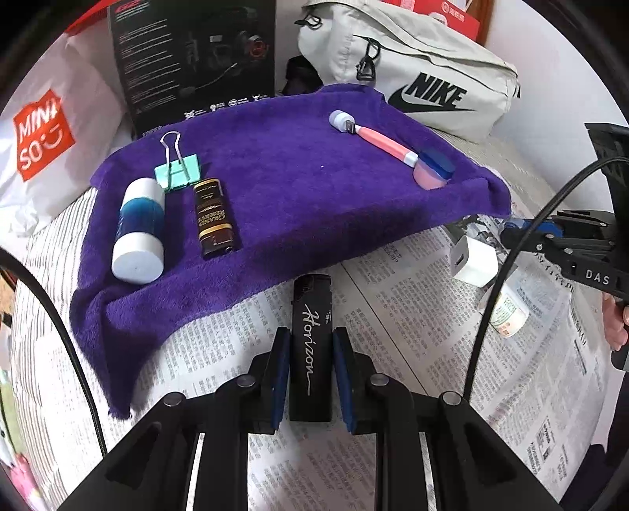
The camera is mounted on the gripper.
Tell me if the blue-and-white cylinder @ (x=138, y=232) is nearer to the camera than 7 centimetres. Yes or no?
No
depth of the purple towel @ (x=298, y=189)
About 18 centimetres
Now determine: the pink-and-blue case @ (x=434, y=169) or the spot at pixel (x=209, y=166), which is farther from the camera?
The spot at pixel (x=209, y=166)
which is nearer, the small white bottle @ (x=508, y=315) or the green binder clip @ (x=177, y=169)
The small white bottle
